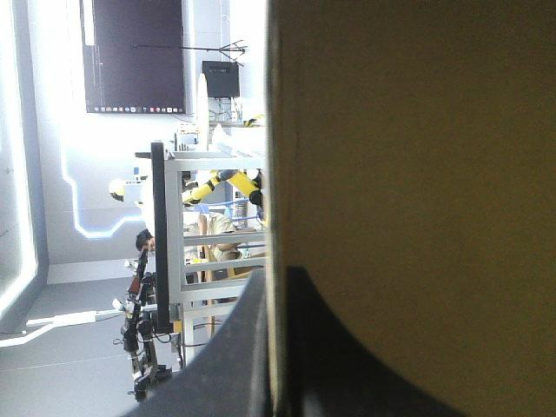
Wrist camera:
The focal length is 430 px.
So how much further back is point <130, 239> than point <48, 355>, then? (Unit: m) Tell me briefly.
Approximately 1.36 m.
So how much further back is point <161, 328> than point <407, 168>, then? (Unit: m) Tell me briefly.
Approximately 1.60 m.
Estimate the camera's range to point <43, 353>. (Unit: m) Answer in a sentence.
It's 3.86 m away.
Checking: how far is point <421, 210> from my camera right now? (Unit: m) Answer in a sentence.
It's roughly 0.14 m from the lens.
